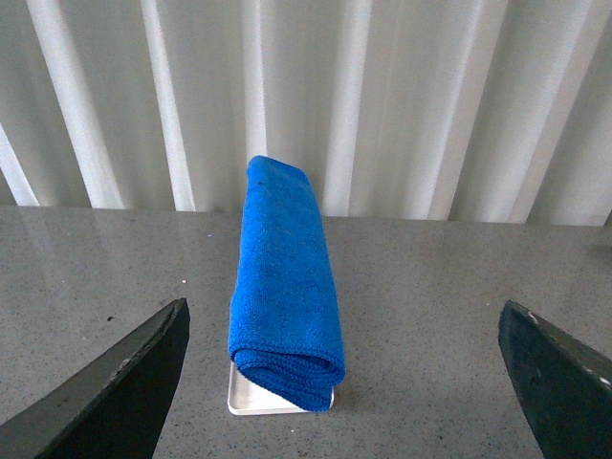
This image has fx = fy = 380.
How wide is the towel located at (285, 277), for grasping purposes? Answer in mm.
94 millimeters.
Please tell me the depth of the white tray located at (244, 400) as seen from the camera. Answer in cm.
38.6 centimeters.
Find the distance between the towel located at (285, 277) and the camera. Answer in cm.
34.7 centimeters.
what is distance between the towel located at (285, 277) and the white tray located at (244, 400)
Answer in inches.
5.6 inches.
